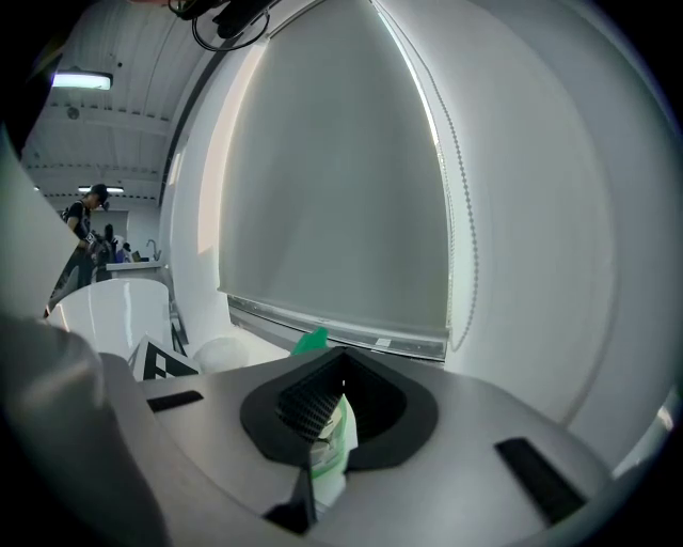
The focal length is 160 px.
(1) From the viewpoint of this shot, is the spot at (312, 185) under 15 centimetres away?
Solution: No.
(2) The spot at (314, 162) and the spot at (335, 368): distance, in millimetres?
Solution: 353 millimetres.
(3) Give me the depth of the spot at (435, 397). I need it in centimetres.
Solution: 5.0 centimetres.
